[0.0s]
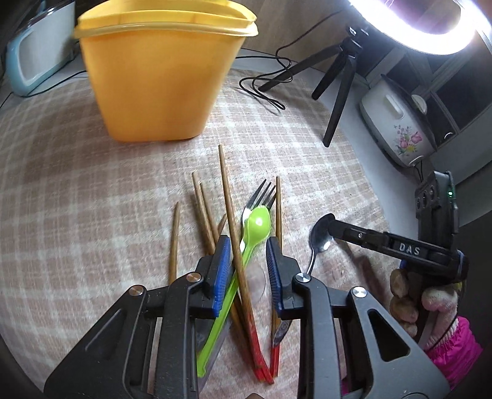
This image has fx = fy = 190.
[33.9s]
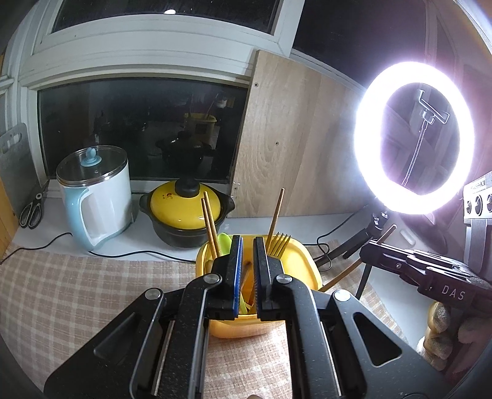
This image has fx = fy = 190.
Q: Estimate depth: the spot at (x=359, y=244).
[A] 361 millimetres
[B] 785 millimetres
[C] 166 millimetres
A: [A]
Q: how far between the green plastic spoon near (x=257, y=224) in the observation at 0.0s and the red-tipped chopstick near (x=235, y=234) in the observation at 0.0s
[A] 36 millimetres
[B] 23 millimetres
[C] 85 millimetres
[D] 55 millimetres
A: [B]
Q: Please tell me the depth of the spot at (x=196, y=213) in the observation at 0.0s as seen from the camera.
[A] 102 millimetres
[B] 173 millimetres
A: [B]
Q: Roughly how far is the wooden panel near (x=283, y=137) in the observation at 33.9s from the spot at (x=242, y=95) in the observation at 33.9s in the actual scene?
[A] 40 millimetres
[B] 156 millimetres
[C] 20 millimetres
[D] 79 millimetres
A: [B]
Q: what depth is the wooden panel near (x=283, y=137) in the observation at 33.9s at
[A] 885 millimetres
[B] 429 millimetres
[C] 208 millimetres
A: [B]
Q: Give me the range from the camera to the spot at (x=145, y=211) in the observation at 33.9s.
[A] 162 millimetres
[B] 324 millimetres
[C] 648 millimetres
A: [B]
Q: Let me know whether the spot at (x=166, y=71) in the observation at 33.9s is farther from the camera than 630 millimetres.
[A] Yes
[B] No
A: [B]
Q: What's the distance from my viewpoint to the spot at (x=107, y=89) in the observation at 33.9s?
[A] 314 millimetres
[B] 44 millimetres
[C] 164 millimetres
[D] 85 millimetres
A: [A]
